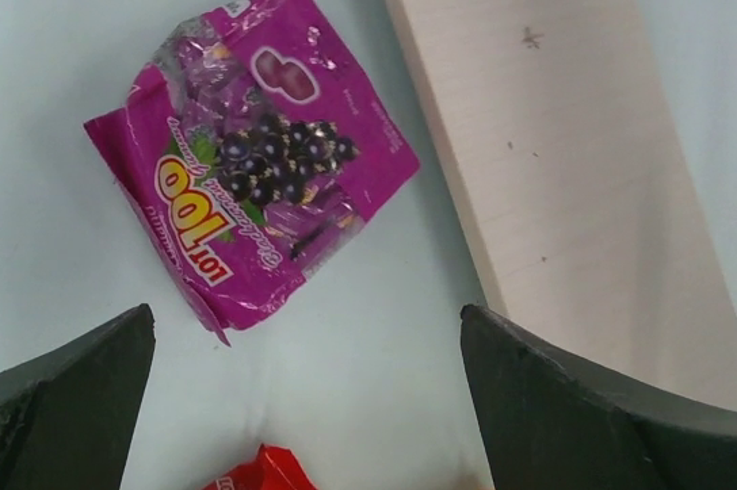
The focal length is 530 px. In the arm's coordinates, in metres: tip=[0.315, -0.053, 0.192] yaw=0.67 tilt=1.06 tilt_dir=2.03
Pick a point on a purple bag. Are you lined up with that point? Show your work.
Purple bag: at (256, 201)
Going straight down, the gripper lands at: (219, 322)
Error right in the picture ≈ 0.016 m
Error up in the picture ≈ 0.061 m
Picture right, in the arm's axes = (cos(yaw), sin(yaw)) = (cos(0.67), sin(0.67)) = (0.784, 0.621)
Picture up, in the arm's axes = (-sin(yaw), cos(yaw)) = (-0.621, 0.784)
Move = error right * picture right + error up * picture up = 0.016 * (0.784, 0.621) + 0.061 * (-0.621, 0.784) = (-0.025, 0.058) m
New position = tip + move = (0.315, -0.053) + (-0.025, 0.058) = (0.290, 0.005) m
Length of the move = sqrt((-0.025)^2 + 0.058^2) = 0.063 m
Lined up (within 0.02 m)? 0.063 >= 0.02, so no
